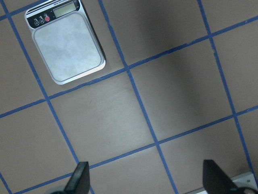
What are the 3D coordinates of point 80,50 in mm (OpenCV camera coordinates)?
(-125, -118, 468)

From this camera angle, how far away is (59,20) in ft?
1.50

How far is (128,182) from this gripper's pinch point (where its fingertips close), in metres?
0.46

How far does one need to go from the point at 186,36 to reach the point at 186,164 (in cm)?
37.0

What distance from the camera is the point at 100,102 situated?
0.53 m

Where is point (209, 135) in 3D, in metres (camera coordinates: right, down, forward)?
(0.234, 0.111, 0.548)

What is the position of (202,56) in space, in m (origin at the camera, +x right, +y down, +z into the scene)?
(0.199, -0.113, 0.510)

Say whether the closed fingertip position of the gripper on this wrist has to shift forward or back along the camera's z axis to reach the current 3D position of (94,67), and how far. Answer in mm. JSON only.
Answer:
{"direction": "forward", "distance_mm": 315}

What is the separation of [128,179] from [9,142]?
36.9cm

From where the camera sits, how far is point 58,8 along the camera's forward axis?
0.47m

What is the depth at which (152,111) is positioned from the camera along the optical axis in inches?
21.03

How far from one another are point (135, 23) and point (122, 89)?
0.586 ft

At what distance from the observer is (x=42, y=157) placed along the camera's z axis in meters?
0.55

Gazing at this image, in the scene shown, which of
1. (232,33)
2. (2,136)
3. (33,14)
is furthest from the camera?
(2,136)

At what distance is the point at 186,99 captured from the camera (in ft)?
1.74

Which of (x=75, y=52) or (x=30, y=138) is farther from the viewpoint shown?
(x=30, y=138)

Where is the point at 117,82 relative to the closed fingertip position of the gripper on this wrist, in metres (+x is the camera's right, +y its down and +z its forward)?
(-0.047, -0.100, 0.359)

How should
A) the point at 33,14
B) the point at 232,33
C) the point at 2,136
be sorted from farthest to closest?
the point at 2,136, the point at 232,33, the point at 33,14

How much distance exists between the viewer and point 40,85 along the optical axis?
518 millimetres

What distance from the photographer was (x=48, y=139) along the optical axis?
544 mm

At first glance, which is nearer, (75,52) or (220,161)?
(75,52)

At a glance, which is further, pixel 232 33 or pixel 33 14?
pixel 232 33

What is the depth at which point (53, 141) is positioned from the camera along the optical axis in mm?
545

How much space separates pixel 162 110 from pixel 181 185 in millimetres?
244

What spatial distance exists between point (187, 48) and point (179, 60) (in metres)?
0.04

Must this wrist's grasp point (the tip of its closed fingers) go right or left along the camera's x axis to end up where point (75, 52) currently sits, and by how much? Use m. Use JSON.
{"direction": "left", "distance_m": 0.150}

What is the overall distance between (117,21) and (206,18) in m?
0.24
